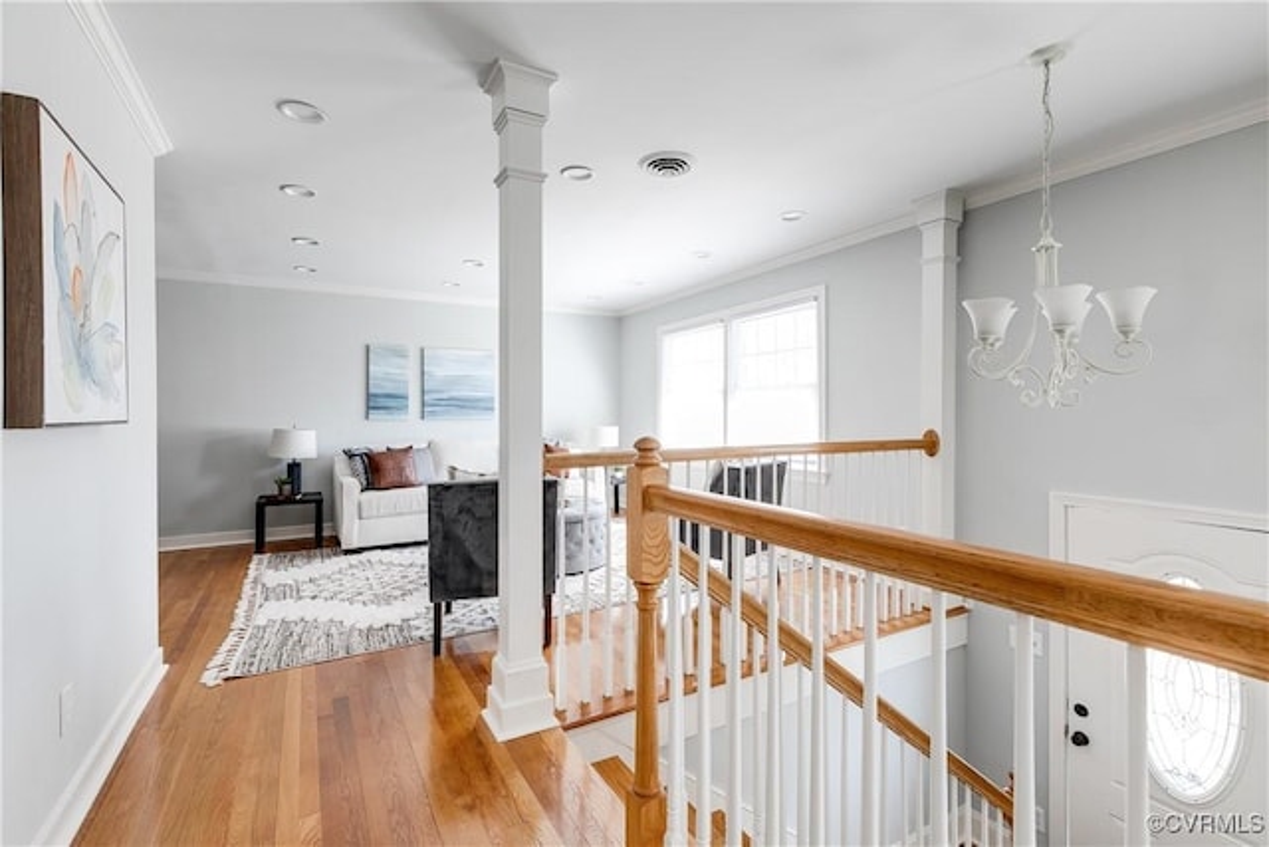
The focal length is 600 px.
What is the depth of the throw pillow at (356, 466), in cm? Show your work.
Opposite edges: (360, 447), (363, 490)
True span ≈ 37.6 cm
Span in the image = sqrt((363 - 360)^2 + (490 - 447)^2) = 43 px
Distance = focal length * true span / span in the image = 600 * 37.6 / 43 = 524.7 cm
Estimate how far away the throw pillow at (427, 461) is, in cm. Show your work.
Opposite edges: (423, 445), (430, 483)
True span ≈ 37.1 cm
Span in the image = sqrt((430 - 423)^2 + (483 - 445)^2) = 39 px
Distance = focal length * true span / span in the image = 600 * 37.1 / 39 = 570.8 cm
